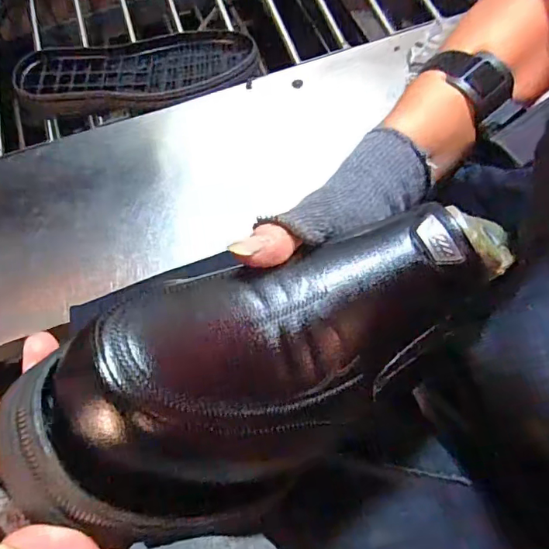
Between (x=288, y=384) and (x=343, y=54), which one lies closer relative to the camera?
(x=288, y=384)

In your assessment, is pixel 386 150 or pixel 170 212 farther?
pixel 170 212

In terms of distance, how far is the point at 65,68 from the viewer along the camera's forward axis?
579 millimetres

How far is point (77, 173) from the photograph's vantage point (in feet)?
1.697

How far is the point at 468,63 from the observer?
1.164 ft

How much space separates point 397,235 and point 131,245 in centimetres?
31.0

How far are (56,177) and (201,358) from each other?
397 millimetres

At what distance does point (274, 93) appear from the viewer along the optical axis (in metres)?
0.558

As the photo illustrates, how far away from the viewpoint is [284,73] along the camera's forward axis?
0.562 metres

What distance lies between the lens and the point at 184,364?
0.674ft

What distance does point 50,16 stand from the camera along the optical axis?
843 mm

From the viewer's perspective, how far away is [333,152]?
549 mm

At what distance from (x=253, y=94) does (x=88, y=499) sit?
0.483 meters

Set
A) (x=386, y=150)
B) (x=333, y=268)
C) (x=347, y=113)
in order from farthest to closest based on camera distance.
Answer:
1. (x=347, y=113)
2. (x=386, y=150)
3. (x=333, y=268)

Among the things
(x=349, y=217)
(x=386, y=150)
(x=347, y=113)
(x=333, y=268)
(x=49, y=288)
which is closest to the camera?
(x=333, y=268)

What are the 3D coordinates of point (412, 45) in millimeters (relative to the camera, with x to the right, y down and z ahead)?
(155, -265, 568)

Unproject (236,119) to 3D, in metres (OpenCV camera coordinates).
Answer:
(-0.045, -0.179, 0.551)

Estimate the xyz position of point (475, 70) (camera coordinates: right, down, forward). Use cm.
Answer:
(13.8, -14.3, 35.0)

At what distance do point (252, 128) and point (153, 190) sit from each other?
0.444ft

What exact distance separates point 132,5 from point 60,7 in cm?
13.5

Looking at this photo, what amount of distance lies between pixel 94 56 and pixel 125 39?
426 mm

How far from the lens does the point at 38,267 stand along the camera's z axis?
48.0 centimetres

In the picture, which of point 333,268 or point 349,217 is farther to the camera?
point 349,217
